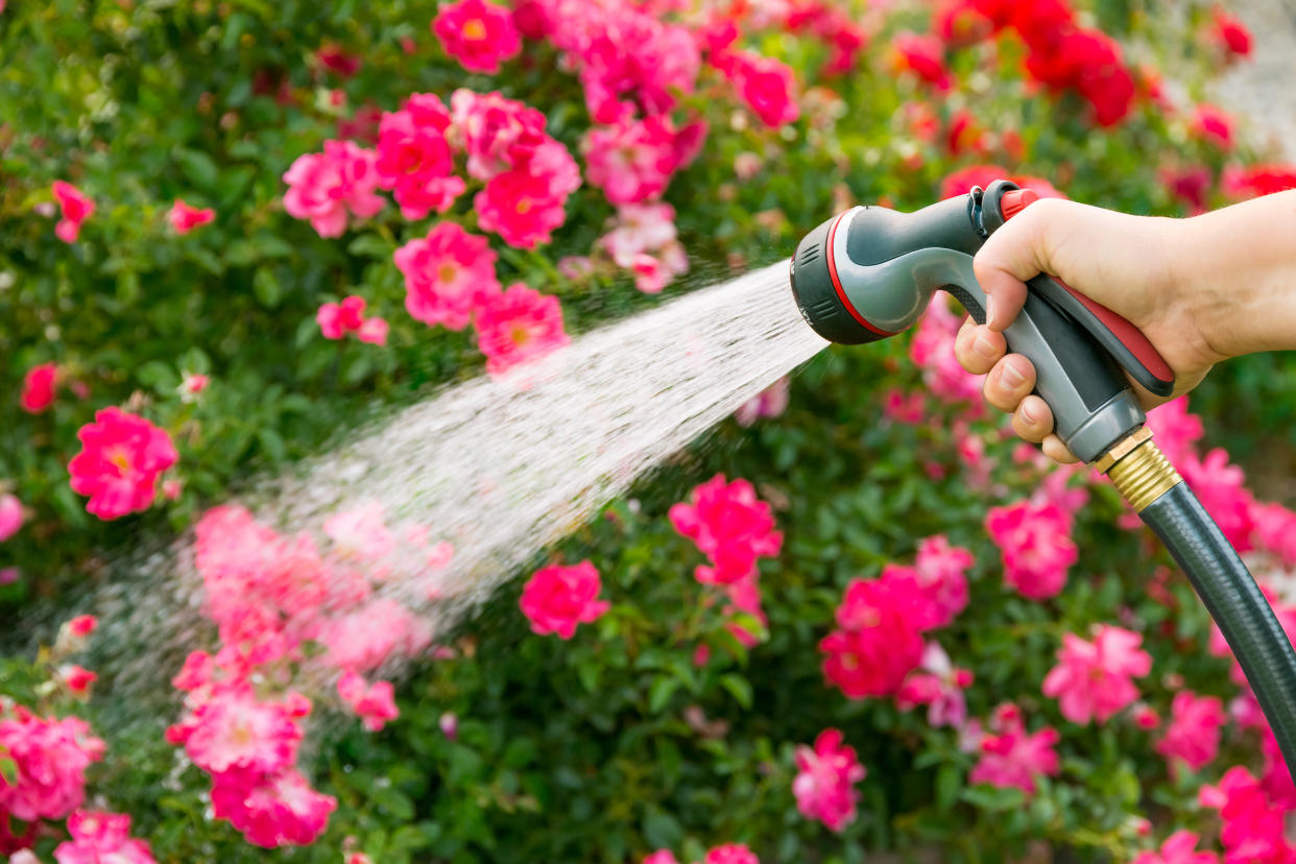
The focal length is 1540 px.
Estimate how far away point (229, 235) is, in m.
0.947
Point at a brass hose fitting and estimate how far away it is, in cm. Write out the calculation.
Pixel: (1138, 470)
Edges: (1114, 446), (1164, 494)
Size in pixels = √((1164 − 1114)² + (494 − 446)²) = 69 px
Real size ≈ 2.8 cm
Distance from the camera = focal length × real size / size in pixels = 1540 × 2.8 / 69 = 62.5 cm
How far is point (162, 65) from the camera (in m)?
1.027
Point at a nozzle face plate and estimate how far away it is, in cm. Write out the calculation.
Pixel: (824, 289)
Edges: (808, 235), (842, 343)
Size in pixels = √((842 − 808)² + (343 − 235)²) = 113 px
Real size ≈ 5.2 cm
Distance from the camera = focal length × real size / size in pixels = 1540 × 5.2 / 113 = 70.9 cm
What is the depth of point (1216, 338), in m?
0.681
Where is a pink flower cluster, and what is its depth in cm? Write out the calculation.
Pixel: (279, 638)
Edges: (232, 824), (343, 510)
Size in pixels = √((343 − 232)² + (824 − 510)²) = 333 px
Real size ≈ 17.6 cm
Distance from the camera = focal length × real size / size in pixels = 1540 × 17.6 / 333 = 81.4 cm
